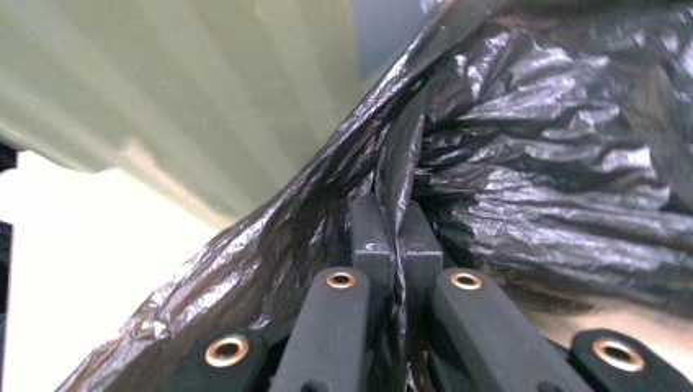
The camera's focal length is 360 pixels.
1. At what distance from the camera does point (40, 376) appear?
0.173 m
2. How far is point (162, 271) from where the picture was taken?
0.188 m
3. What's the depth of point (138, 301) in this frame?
0.182 m
